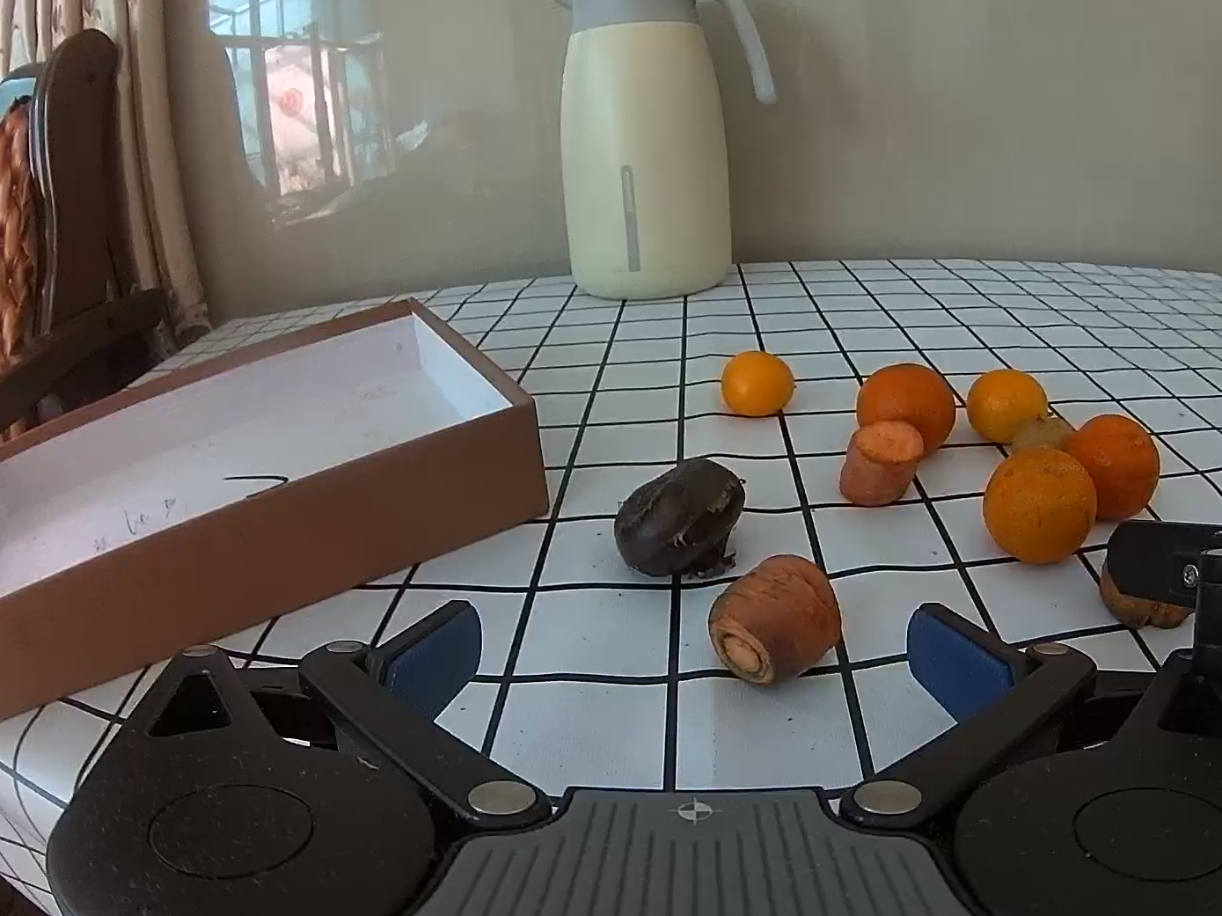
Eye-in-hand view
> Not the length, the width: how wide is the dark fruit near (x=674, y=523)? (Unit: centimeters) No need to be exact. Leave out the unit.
4
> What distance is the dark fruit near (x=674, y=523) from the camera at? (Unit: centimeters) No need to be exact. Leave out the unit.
19
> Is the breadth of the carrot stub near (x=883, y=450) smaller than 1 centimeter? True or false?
false
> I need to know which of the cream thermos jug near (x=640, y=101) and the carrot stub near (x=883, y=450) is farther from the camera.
cream thermos jug
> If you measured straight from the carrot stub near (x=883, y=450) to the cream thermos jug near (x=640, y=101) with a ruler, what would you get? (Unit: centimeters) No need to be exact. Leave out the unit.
34
